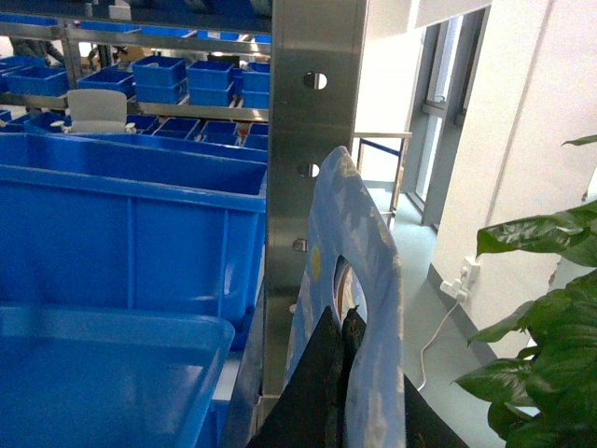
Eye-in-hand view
distance camera pixel (523, 373)
(in cm) 90.4
pixel (463, 296) or pixel (184, 384) nearer to camera pixel (184, 384)
Camera distance of pixel (101, 328), in cm? 40.4
What is the distance between pixel (184, 384) and pixel (29, 291), measured point to point, in cm? 21.1
For pixel (562, 317) and pixel (57, 372), whose distance to the camera is larger? pixel (562, 317)
Distance between pixel (562, 317) and pixel (101, 328) please
(in cm) 85.7
